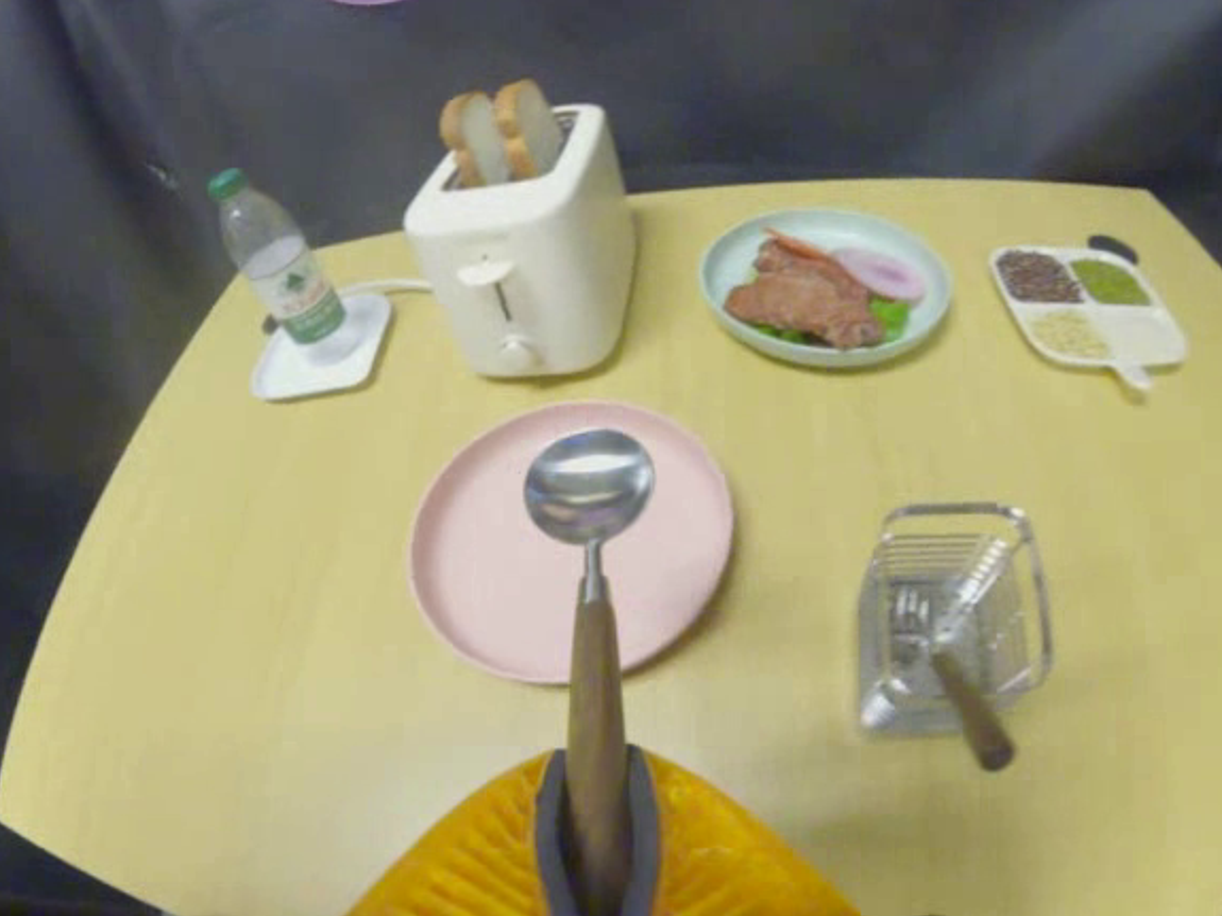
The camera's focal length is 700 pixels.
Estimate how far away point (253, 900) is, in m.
0.319
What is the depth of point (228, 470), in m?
0.560
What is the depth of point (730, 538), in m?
0.402
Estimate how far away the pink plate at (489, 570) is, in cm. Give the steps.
Actual size ~ 20.7 cm
Edges: (411, 543), (730, 543)
Size in the image = 730 - 411 = 319 px
Distance from the camera = focal length * actual size / size in the image = 700 * 20.7 / 319 = 45.4 cm
